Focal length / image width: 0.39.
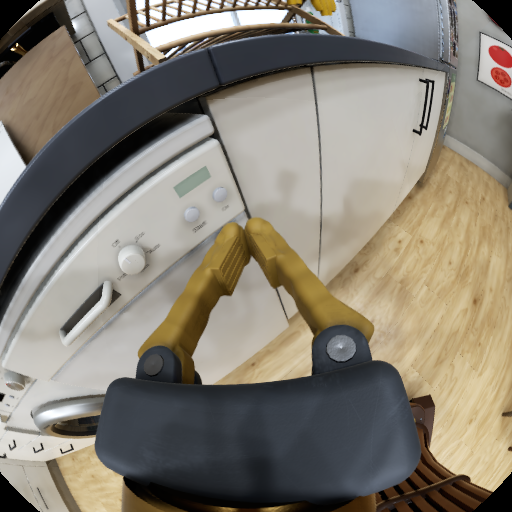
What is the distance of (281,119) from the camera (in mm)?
198

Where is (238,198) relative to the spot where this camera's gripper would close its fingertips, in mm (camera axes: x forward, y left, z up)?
(83, 14, 52)

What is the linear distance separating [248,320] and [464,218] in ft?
5.172

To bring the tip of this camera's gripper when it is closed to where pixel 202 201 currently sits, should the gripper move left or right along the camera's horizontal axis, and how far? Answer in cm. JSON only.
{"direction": "left", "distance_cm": 4.8}

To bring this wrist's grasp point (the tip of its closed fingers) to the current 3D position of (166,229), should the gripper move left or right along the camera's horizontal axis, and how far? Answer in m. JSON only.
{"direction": "left", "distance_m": 0.083}

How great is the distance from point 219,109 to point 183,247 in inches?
5.84

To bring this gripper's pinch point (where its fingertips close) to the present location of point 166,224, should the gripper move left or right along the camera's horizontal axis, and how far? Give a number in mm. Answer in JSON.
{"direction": "left", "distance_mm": 82}

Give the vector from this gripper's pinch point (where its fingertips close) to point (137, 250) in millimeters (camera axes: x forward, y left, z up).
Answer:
(32, 106, -7)

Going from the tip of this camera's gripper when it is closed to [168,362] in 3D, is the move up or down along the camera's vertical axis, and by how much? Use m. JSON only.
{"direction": "down", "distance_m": 0.050}

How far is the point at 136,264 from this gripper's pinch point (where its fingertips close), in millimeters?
115

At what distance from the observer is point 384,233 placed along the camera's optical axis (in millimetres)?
969

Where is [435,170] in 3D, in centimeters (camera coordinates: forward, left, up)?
(113.0, -153.7, 73.2)

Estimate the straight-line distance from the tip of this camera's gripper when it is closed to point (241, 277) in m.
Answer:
0.198

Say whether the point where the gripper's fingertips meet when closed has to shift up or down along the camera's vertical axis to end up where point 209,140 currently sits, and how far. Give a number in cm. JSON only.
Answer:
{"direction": "up", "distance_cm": 9.4}

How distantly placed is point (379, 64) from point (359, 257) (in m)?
0.873

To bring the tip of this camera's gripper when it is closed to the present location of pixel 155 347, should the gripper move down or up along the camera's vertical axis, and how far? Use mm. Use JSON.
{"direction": "down", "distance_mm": 48}

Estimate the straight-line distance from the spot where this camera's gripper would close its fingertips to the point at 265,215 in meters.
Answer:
0.161

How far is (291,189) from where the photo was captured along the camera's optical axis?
0.942 ft

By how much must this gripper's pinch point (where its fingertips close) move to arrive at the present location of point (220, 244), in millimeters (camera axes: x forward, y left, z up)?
(-20, 15, -6)

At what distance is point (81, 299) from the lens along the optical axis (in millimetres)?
156
